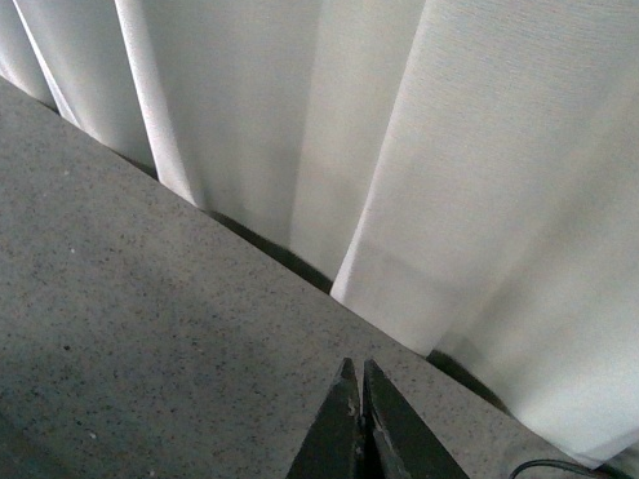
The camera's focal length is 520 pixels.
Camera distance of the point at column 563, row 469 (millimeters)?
Approximately 357 mm.
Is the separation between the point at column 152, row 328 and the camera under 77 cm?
Yes.
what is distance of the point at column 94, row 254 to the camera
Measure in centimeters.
Approximately 41.3 cm.
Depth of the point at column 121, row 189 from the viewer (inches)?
Approximately 17.9 in.
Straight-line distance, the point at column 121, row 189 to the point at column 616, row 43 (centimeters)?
Approximately 39.0 cm.
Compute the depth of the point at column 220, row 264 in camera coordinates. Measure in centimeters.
Approximately 42.3 cm.
